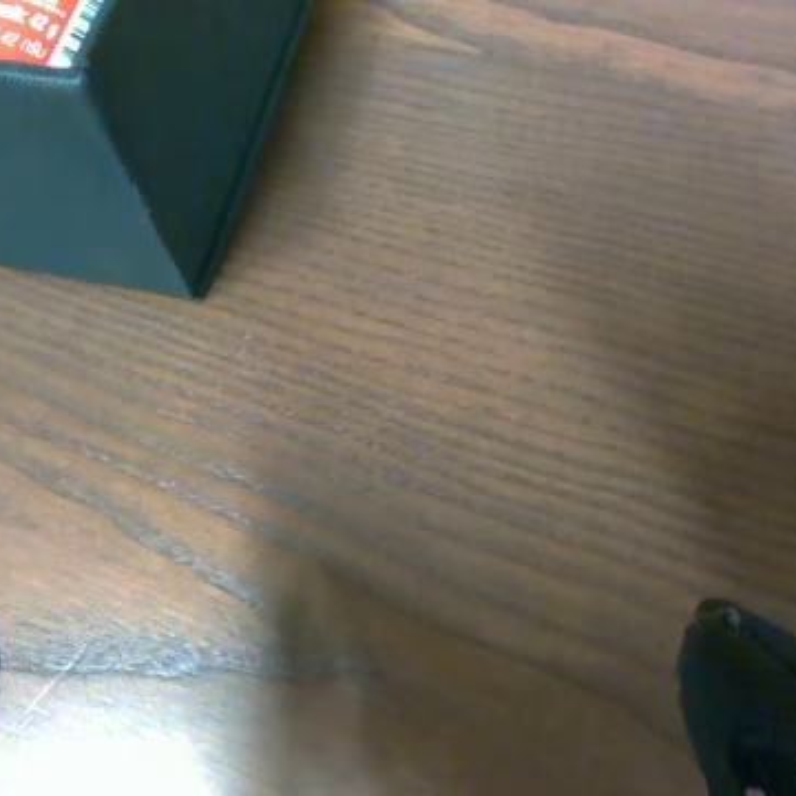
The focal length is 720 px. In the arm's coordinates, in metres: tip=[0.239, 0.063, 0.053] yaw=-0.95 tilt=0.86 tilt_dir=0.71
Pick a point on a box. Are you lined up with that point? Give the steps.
Box: pixel (47, 169)
Where the gripper would land, going straight down: (357, 684)
Offset right in the image ≈ -0.063 m
Offset up in the image ≈ 0.101 m
Image right, in the arm's axes = (cos(yaw), sin(yaw)) = (cos(-0.95), sin(-0.95)) = (0.582, -0.813)
Image up, in the arm's axes = (-sin(yaw), cos(yaw)) = (0.813, 0.582)
Move = offset right * image right + offset up * image up = -0.063 * (0.582, -0.813) + 0.101 * (0.813, 0.582) = (0.045, 0.110) m
New position = tip + move = (0.239, 0.063) + (0.045, 0.110) = (0.284, 0.173) m
Length of the move = sqrt(0.045^2 + 0.110^2) = 0.119 m
Lined up (within 0.02 m)? 0.119 >= 0.02, so no
